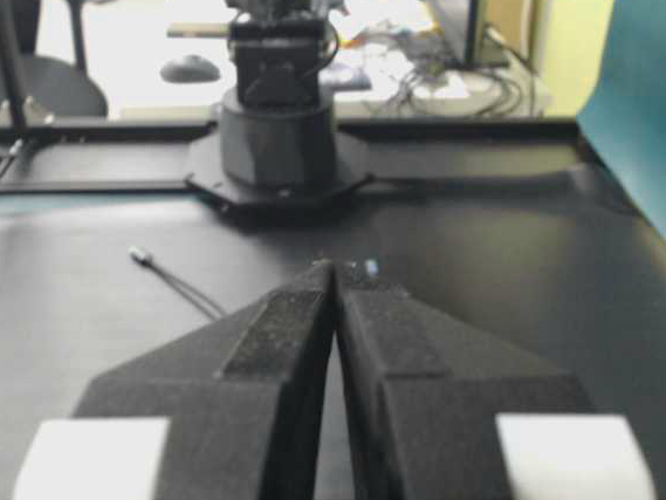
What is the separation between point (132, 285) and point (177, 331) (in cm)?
7.8

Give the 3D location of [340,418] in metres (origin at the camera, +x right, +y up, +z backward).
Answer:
(0.005, -0.116, -0.523)

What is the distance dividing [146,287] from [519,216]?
36.8 cm

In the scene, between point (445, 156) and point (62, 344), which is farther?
point (445, 156)

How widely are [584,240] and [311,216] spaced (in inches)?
10.29

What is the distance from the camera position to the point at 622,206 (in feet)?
2.577

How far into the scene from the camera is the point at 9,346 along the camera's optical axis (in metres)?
0.575

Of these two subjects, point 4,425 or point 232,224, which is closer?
point 4,425

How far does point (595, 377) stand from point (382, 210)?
0.282 m

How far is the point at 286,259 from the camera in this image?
681 mm

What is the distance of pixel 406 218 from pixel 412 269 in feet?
0.301

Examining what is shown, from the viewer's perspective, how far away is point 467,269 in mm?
669

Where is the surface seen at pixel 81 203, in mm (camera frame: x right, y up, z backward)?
(-251, 47, -757)

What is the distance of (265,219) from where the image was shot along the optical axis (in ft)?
2.422

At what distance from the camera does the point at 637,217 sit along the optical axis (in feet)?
2.510

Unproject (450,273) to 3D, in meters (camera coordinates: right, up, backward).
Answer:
(0.102, -0.020, -0.662)

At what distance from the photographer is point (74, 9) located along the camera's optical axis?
1.941m

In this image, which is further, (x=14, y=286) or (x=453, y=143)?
(x=453, y=143)

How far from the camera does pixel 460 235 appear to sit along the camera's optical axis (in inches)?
28.28

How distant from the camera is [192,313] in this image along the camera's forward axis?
61.6cm

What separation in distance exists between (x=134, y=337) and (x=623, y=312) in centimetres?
39.5
